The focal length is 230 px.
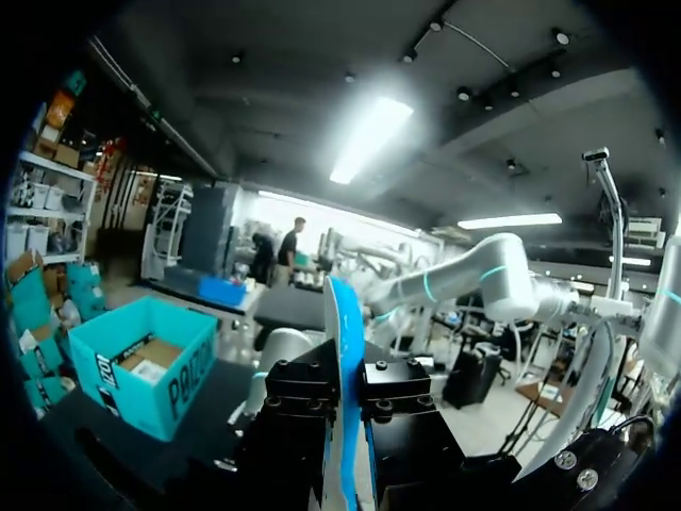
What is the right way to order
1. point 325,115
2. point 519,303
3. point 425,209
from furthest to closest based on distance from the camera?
point 425,209 → point 325,115 → point 519,303

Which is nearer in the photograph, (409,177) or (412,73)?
(412,73)

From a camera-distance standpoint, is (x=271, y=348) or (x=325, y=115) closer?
(x=271, y=348)

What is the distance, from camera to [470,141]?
1894mm

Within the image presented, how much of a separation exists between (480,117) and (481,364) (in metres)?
2.37

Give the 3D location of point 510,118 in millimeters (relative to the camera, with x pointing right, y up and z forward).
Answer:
(1463, 1279, 1299)

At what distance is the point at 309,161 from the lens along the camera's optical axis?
380.8cm

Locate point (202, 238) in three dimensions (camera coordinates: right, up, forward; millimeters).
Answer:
(-1206, 189, 1604)

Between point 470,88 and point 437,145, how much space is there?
0.91m

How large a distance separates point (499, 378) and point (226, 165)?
6.10 metres

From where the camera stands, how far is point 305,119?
259.4 cm

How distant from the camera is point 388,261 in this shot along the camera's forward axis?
165.9 centimetres

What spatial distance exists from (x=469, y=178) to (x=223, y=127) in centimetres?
428.2

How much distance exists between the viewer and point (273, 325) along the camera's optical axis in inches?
49.26

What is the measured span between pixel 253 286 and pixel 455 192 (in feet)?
11.89

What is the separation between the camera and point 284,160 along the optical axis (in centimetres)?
395.7

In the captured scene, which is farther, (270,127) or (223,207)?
(270,127)

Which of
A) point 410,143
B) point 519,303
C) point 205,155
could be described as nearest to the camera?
point 519,303

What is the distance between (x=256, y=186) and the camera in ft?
14.95

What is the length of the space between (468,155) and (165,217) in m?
5.21

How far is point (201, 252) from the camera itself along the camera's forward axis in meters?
1.60

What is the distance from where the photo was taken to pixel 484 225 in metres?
3.78

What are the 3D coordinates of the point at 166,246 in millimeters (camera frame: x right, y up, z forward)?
(-3293, 277, 3136)
